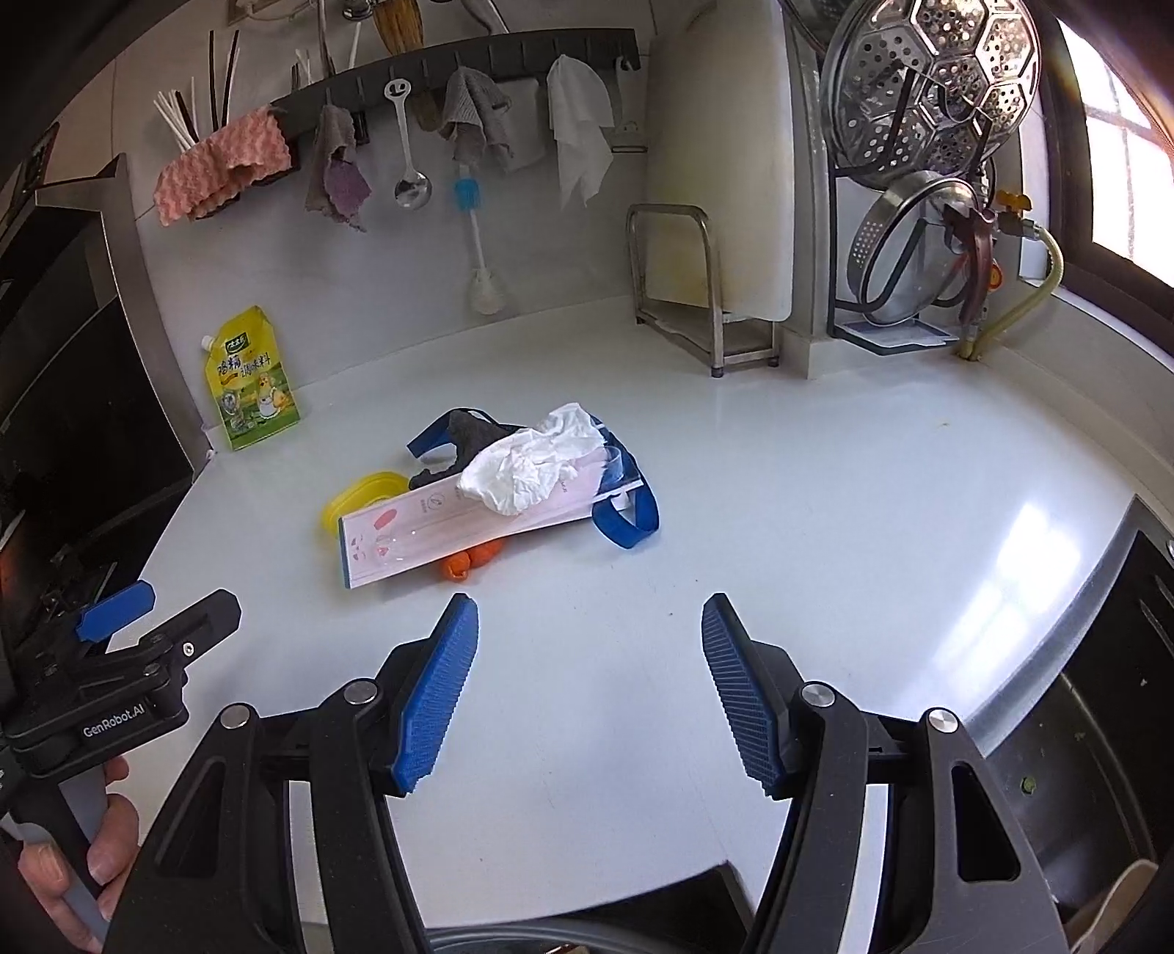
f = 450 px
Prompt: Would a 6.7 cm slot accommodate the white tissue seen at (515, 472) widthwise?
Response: yes

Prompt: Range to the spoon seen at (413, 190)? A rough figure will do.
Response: 39 cm

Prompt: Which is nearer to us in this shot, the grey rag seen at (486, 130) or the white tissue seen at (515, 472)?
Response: the white tissue

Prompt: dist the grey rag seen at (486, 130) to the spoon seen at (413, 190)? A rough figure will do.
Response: 11 cm

